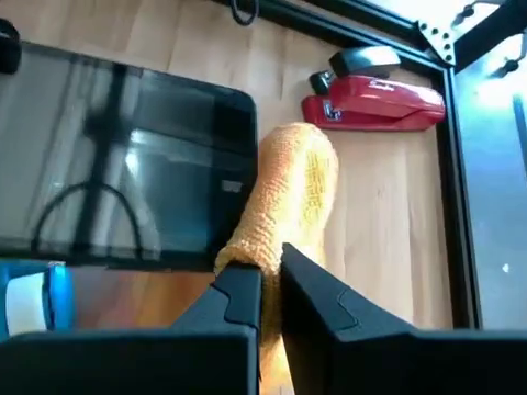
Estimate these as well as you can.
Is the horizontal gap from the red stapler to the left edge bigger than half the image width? yes
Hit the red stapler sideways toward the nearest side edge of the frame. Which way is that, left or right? right
